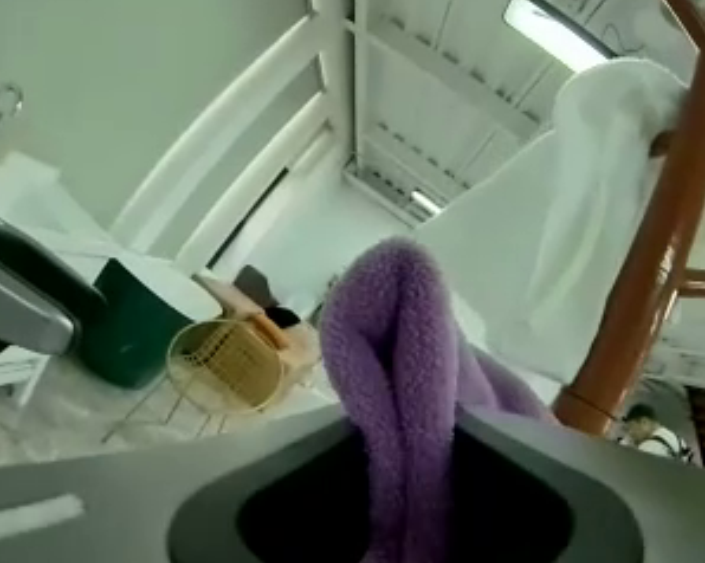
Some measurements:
- Checking: how far is the spot at pixel (337, 46) from my camera right now (feet)? Round it. Digits only.
= 8
- Assess if the cloth near (398, 422) is at a larger distance from the camera than the pole near (665, 209). Reply YES or NO.
= NO
- Let me know the depth of the spot at pixel (259, 289). In feet, please. Round it. Digits only.
= 11
- Out of the spot at pixel (637, 86) and the spot at pixel (126, 209), which is closer in?
= spot at pixel (637, 86)
- Please determine whether the spot at pixel (154, 351) is closer to the camera than the spot at pixel (235, 337). Reply YES or NO.
= YES
- What distance separates the spot at pixel (412, 60) from the camera (feet)? Round it. Digits only.
= 7
